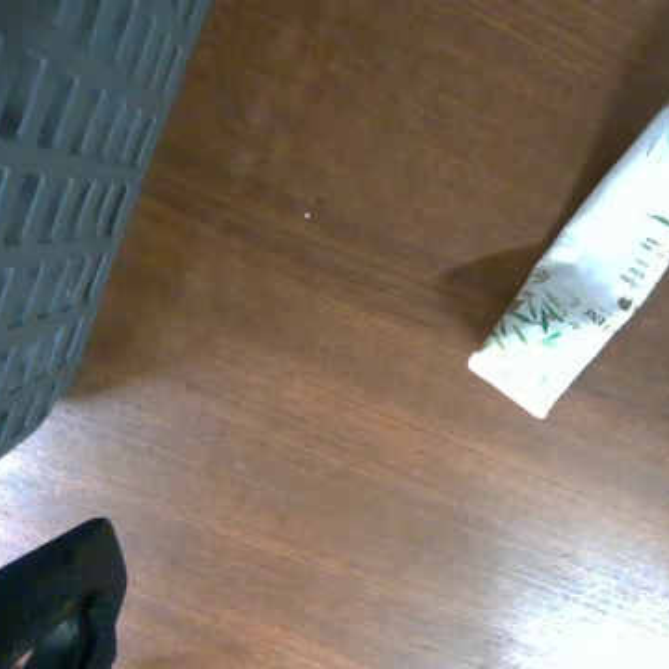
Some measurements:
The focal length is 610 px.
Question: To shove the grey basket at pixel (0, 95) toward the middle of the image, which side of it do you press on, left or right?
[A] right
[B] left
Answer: B

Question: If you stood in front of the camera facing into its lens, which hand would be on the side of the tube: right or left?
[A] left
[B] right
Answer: A

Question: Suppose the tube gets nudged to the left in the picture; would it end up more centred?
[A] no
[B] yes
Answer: B

